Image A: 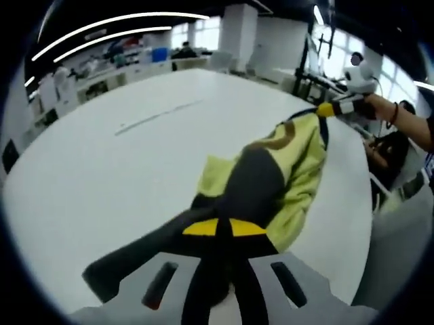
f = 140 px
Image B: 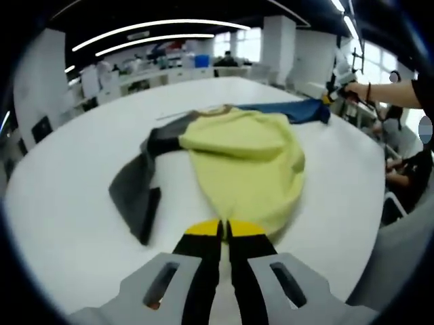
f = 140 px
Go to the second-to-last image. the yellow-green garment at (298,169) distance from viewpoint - 186 mm
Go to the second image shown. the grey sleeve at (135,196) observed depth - 169 mm
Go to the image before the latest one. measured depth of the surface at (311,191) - 175 mm
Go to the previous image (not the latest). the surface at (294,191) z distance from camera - 171 mm
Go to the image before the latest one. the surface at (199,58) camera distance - 2170 mm
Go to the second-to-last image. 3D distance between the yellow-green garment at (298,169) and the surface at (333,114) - 178 mm
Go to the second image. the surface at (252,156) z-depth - 243 mm
